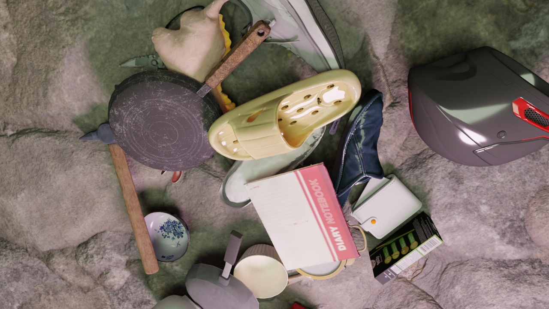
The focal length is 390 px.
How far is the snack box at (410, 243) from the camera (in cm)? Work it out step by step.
Opposite edges: (372, 270), (434, 225)
Actual span across the view: about 15.5 cm
Span in pixels = sqrt((434 - 372)^2 + (270 - 225)^2) = 77 px
Distance = focal length * actual span / span in pixels = 390 * 15.5 / 77 = 78.5 cm
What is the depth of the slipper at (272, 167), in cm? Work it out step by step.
Opposite edges: (225, 203), (325, 126)
Actual span across the view: about 23.5 cm
Span in pixels = sqrt((325 - 225)^2 + (203 - 126)^2) = 126 px
Distance = focal length * actual span / span in pixels = 390 * 23.5 / 126 = 72.7 cm
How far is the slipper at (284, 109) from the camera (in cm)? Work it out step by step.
Opposite edges: (211, 147), (360, 88)
Actual span across the view: about 25.5 cm
Span in pixels = sqrt((360 - 211)^2 + (147 - 88)^2) = 160 px
Distance = focal length * actual span / span in pixels = 390 * 25.5 / 160 = 62.2 cm
